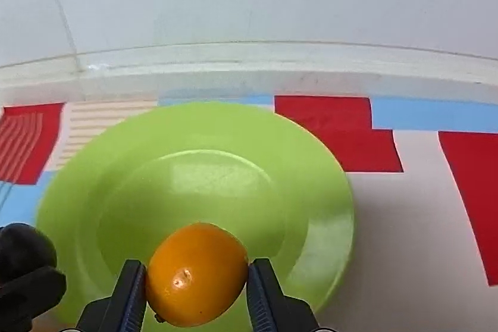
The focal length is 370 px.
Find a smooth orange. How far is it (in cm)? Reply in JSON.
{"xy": [196, 275], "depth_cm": 10.5}
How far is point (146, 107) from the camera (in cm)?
32.6
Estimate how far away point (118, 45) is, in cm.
32.0
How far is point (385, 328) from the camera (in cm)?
17.8
